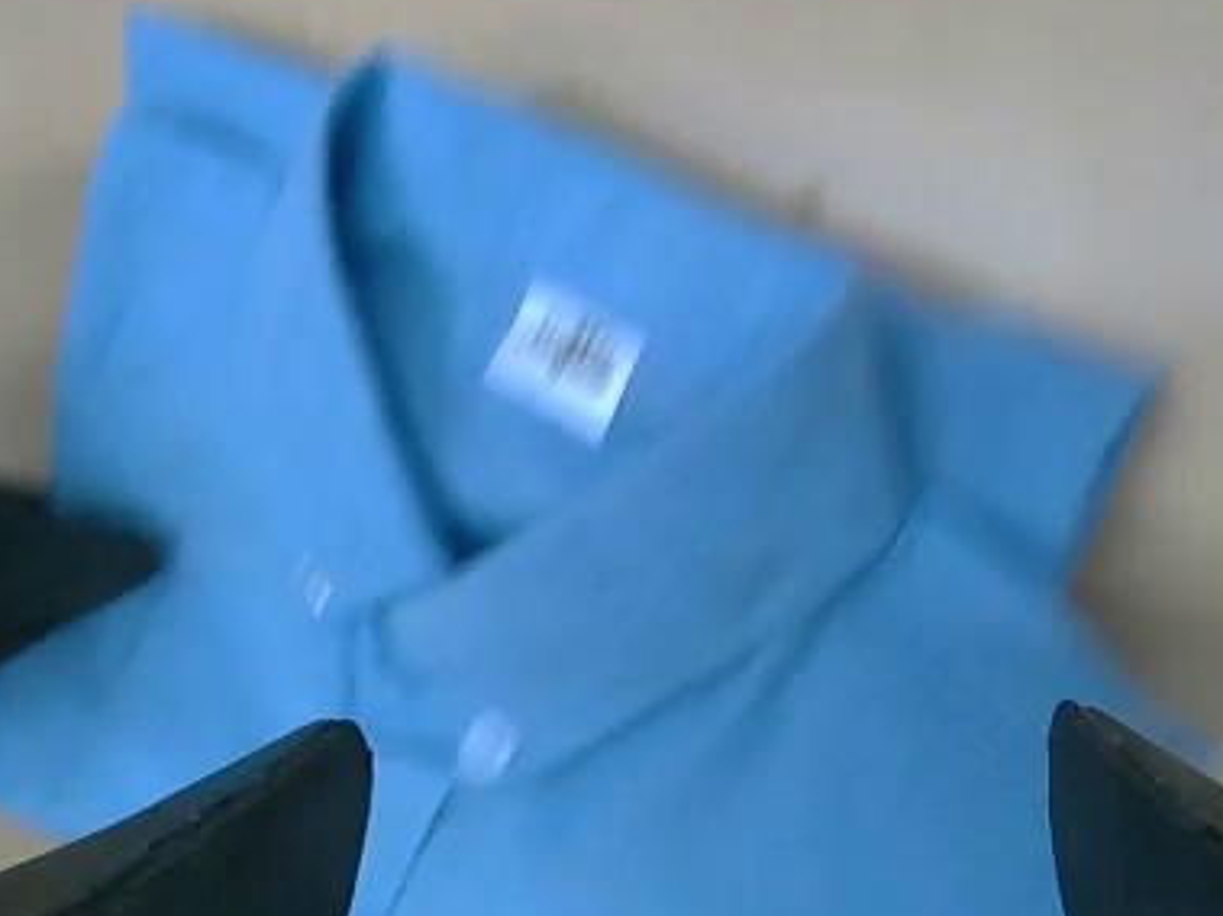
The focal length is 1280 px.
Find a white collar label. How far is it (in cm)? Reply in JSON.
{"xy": [566, 356], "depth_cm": 26.1}
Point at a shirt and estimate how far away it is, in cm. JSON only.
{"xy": [614, 766], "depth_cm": 27.6}
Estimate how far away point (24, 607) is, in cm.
30.6
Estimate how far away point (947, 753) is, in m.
0.252
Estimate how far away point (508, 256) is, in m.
0.265
